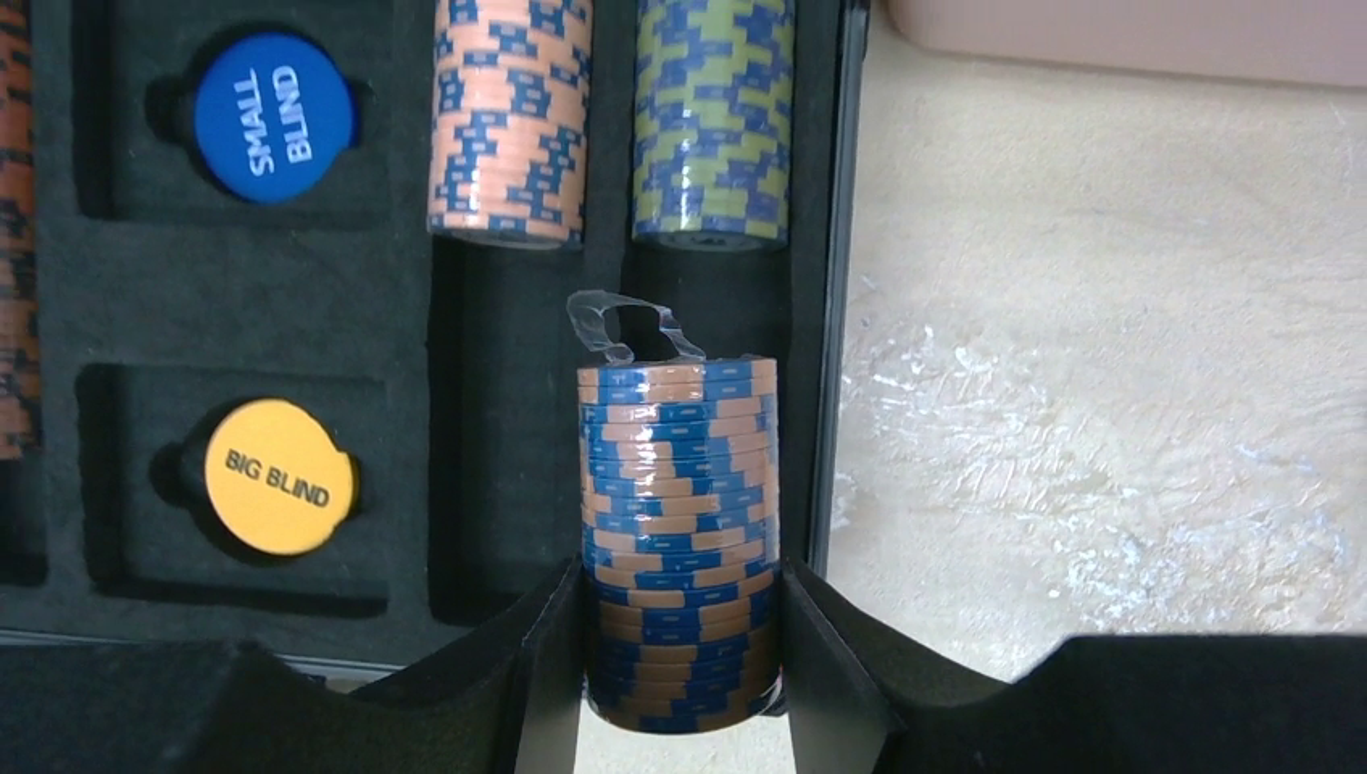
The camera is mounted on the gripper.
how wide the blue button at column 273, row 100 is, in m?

0.049 m

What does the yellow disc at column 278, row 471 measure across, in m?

0.048 m

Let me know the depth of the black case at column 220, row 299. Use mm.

191 mm

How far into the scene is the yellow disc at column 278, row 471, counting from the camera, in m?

0.212 m

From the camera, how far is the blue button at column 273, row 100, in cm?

20.3 cm

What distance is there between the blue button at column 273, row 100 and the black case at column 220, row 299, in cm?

6.1 cm

